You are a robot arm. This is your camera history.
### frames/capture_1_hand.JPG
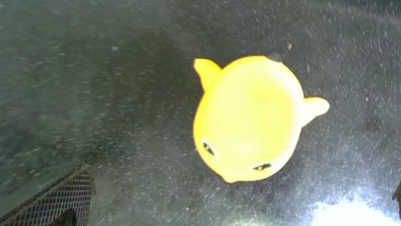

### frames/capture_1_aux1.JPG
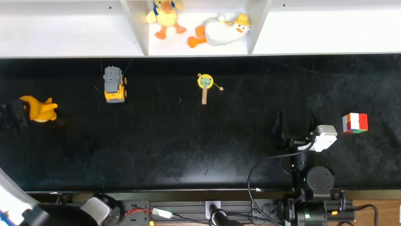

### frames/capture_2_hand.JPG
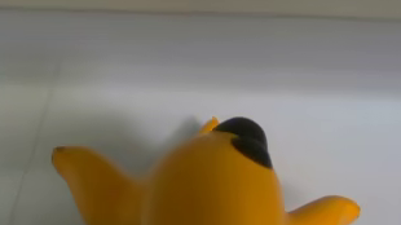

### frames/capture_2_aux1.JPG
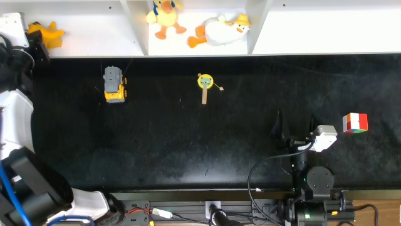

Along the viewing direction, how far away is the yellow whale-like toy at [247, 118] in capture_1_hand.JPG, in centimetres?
~15.5 cm
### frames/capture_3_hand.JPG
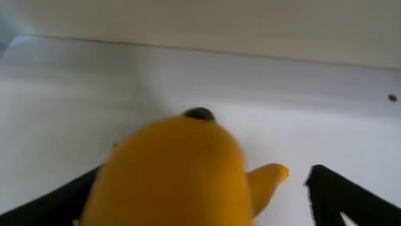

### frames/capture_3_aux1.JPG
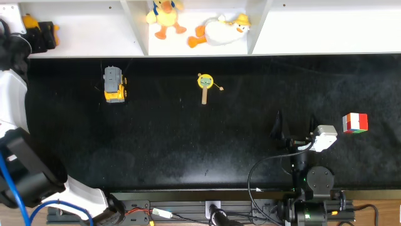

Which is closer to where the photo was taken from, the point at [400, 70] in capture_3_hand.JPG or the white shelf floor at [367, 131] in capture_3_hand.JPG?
the white shelf floor at [367, 131] in capture_3_hand.JPG
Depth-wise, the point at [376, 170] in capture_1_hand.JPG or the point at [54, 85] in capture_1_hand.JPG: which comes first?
the point at [376, 170] in capture_1_hand.JPG
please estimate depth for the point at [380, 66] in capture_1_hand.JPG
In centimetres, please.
~27.3 cm
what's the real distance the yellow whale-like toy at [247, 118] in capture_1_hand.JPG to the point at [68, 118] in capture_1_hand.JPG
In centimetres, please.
~21.1 cm
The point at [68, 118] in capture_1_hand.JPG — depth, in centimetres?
~30.9 cm
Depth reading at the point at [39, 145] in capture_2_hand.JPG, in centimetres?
~21.9 cm
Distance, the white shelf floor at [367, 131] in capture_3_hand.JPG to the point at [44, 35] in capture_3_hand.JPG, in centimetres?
~34.9 cm
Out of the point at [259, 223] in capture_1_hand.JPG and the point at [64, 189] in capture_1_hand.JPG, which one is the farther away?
the point at [259, 223] in capture_1_hand.JPG
